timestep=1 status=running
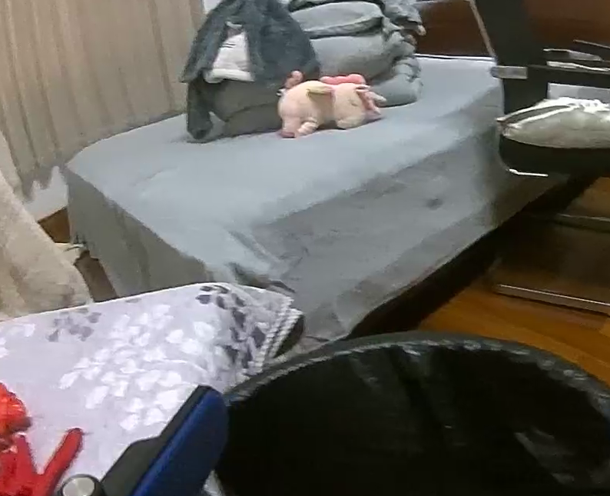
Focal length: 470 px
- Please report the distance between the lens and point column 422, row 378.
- Approximately 14.1in.
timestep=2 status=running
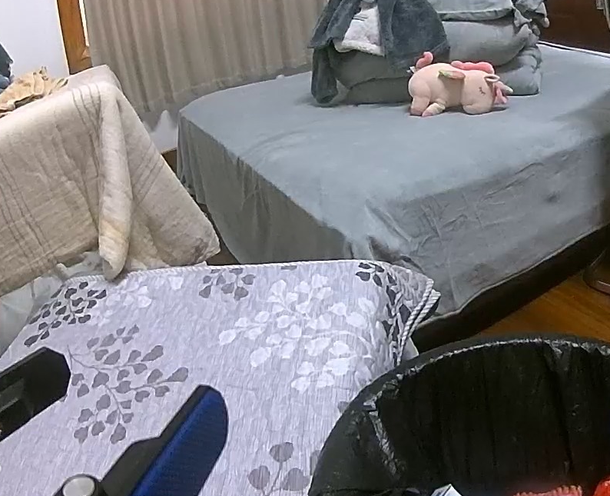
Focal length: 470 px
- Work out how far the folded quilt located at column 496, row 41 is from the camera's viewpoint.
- Approximately 52.4in.
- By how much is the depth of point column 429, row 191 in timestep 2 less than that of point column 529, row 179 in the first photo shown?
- 15.5in.
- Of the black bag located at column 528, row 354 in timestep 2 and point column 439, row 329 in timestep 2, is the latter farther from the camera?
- Yep.
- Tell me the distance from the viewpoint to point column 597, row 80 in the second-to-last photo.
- Approximately 31.1in.
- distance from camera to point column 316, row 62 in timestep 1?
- Approximately 57.0in.
